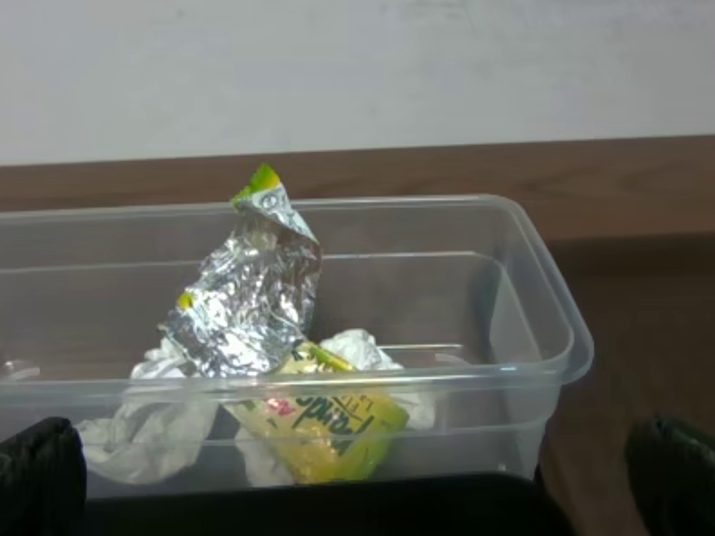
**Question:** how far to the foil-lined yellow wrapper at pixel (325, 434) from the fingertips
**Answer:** 5.0 in.

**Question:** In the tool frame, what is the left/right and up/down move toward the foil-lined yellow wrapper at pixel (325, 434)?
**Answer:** 0.4 in to the left and 3.4 in down.

